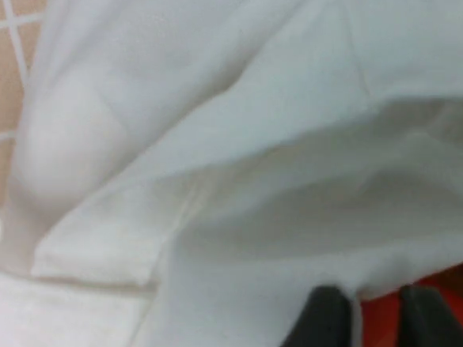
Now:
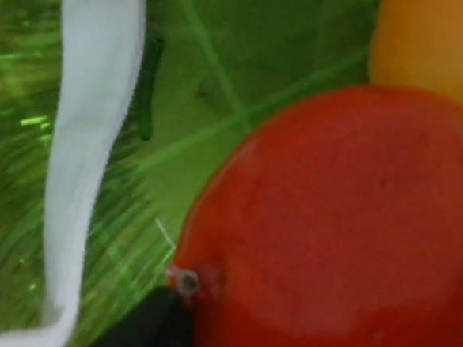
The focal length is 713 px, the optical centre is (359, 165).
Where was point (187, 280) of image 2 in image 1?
moved
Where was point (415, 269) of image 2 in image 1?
out of view
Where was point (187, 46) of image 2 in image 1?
out of view
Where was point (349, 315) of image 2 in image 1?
out of view
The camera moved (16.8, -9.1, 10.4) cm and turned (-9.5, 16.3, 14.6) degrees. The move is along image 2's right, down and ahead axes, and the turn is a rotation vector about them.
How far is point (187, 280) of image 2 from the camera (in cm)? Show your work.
Same point in image 1: it moved, so can't triangulate
Depth by eye ≈ 11.2 cm
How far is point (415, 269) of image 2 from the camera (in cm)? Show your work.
Same point in image 1: out of view, so can't triangulate
Depth by eye ≈ 10.4 cm
